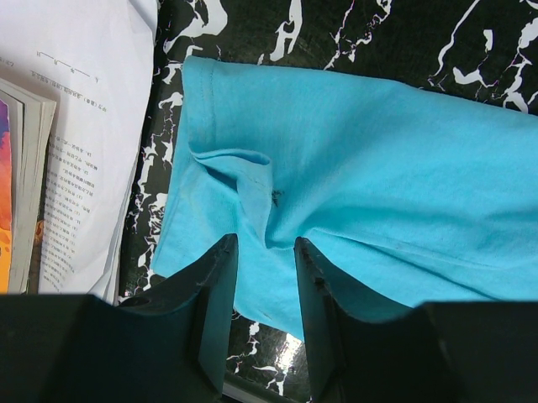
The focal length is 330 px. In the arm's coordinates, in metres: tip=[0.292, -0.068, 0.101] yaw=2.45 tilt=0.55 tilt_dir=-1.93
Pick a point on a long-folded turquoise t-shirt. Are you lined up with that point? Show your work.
Long-folded turquoise t-shirt: at (409, 184)
Where the gripper would land: (290, 194)
Gap right in the picture ≈ 0.076 m
Gap up in the picture ≈ 0.011 m
Picture right, in the arm's axes = (cos(yaw), sin(yaw)) = (cos(2.45), sin(2.45)) = (-0.770, 0.638)
Picture up, in the arm's axes = (-sin(yaw), cos(yaw)) = (-0.638, -0.770)
Move = gap right * picture right + gap up * picture up = 0.076 * (-0.770, 0.638) + 0.011 * (-0.638, -0.770) = (-0.066, 0.040) m
Goal = tip + move = (0.292, -0.068) + (-0.066, 0.040) = (0.226, -0.028) m
Distance to move = sqrt((-0.066)^2 + 0.040^2) = 0.077 m
Lined up (within 0.02 m)? 0.077 >= 0.02, so no
